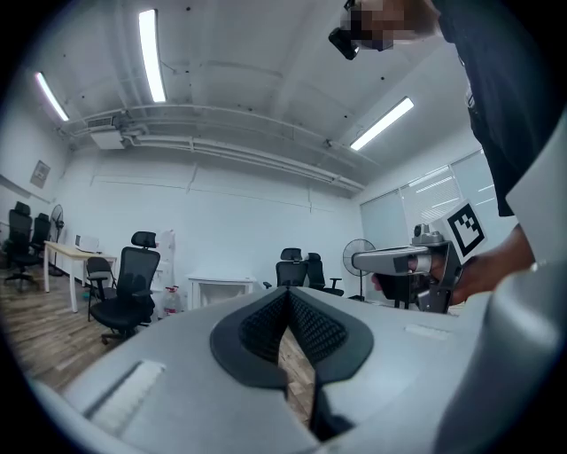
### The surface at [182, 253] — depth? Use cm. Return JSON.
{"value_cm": 176.5}

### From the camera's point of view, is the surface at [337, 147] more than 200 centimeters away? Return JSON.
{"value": true}

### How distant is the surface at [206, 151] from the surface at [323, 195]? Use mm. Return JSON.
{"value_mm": 2553}

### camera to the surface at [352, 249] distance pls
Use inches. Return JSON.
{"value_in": 105.1}

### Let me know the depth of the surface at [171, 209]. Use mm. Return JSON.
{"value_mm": 1814}

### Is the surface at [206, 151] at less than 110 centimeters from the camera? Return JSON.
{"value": false}

